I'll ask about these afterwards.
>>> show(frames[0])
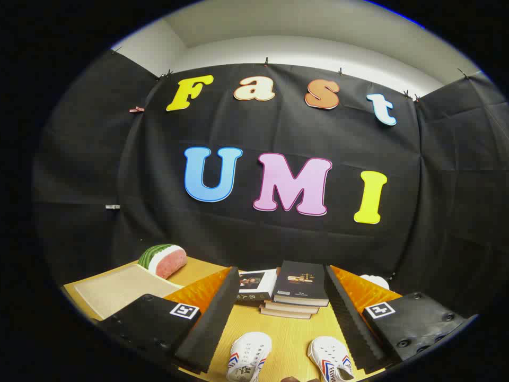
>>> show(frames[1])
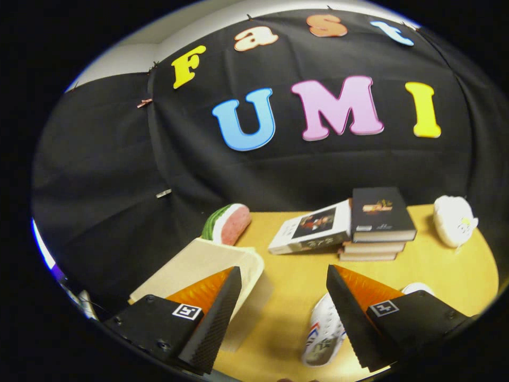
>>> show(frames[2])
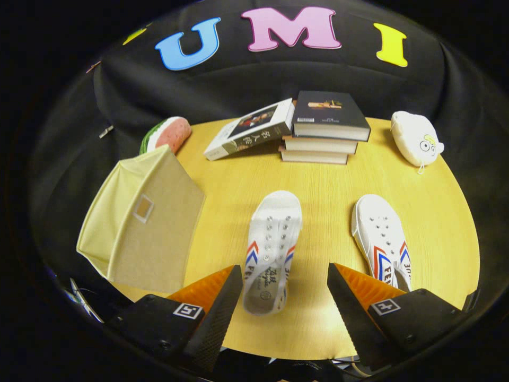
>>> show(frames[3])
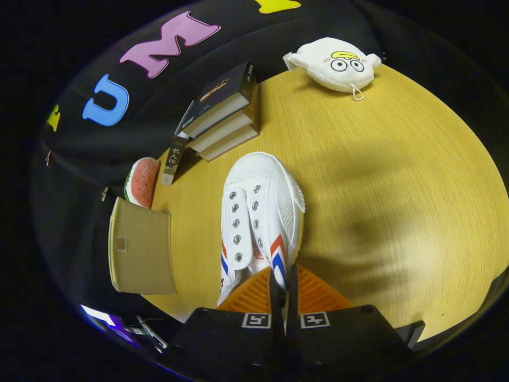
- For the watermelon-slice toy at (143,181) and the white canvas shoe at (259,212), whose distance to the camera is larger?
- The watermelon-slice toy
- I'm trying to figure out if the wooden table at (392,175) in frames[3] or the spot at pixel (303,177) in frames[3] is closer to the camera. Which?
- The wooden table at (392,175) in frames[3]
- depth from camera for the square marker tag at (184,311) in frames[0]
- Approx. 6.4 centimetres
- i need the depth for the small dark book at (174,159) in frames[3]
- Approx. 43.9 centimetres
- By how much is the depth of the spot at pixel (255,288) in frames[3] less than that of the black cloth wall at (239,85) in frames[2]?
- 53.1 centimetres
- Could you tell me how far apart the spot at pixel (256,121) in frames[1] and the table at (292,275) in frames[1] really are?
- Approx. 76.5 centimetres
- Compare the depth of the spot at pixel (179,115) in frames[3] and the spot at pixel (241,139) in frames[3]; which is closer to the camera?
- The spot at pixel (241,139) in frames[3]
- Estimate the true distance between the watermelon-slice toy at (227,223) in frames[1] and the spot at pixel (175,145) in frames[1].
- Approx. 75.0 centimetres
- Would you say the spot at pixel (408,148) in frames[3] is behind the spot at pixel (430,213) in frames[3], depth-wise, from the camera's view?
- Yes
